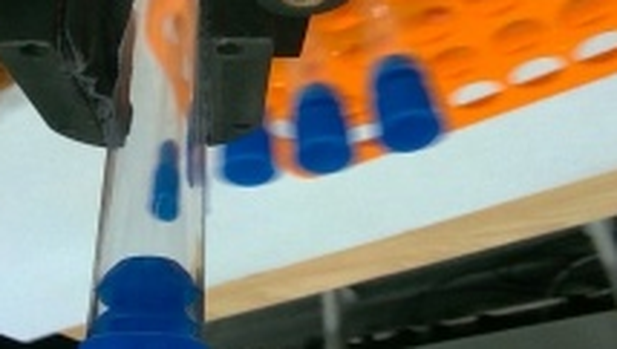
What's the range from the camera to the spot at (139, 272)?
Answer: From the viewpoint of this photo, the spot at (139, 272) is 2.6 inches away.
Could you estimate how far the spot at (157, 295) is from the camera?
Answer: The spot at (157, 295) sits 2.6 inches from the camera.
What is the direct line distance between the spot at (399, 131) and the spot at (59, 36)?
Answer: Between the spot at (399, 131) and the spot at (59, 36), the distance is 3.8 inches.
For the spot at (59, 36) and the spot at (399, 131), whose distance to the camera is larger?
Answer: For the spot at (59, 36) versus the spot at (399, 131), the deeper object is the spot at (399, 131).
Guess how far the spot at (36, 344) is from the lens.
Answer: The spot at (36, 344) is at a depth of 49.6 inches.
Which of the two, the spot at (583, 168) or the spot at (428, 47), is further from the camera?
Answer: Depth comparison of the spot at (583, 168) and the spot at (428, 47): the farther is the spot at (583, 168).
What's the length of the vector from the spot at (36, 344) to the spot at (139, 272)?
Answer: The spot at (36, 344) and the spot at (139, 272) sit about 53.3 inches from each other.
